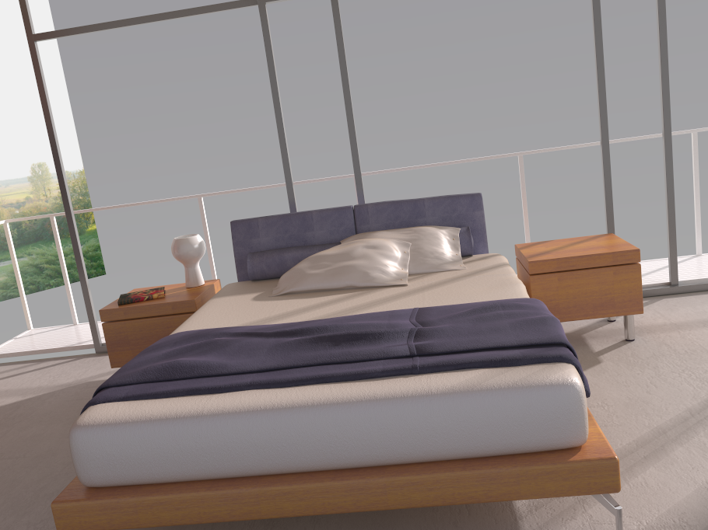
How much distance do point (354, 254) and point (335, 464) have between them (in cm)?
182

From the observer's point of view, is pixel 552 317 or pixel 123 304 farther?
pixel 123 304

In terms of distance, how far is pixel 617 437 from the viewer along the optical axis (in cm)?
299

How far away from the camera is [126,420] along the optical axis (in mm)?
2445

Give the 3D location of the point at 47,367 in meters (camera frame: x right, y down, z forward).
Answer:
(-2.33, 0.78, 5.22)

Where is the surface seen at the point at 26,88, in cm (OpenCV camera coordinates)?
(-1032, -554, 2163)

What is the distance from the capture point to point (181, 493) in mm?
2397

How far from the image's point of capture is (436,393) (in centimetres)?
231

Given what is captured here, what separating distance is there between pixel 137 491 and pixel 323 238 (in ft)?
7.89

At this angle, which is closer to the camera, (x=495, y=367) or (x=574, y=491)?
(x=574, y=491)

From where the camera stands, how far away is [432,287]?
145 inches

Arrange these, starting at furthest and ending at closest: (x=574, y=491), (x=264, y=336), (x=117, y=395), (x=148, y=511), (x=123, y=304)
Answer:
(x=123, y=304)
(x=264, y=336)
(x=117, y=395)
(x=148, y=511)
(x=574, y=491)

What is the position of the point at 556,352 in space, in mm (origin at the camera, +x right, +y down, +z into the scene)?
(724, 313, 2471)

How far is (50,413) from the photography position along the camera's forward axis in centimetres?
425

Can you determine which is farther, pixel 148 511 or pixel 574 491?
pixel 148 511

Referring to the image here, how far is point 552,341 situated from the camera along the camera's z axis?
255cm

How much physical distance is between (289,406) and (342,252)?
70.4 inches

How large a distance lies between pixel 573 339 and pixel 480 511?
77.1 inches

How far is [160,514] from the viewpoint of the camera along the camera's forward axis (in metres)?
2.41

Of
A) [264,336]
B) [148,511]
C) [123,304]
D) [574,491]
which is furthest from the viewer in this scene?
[123,304]

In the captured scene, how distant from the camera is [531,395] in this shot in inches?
89.3

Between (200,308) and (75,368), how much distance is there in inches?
66.6

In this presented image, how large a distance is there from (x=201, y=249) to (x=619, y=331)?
272 cm
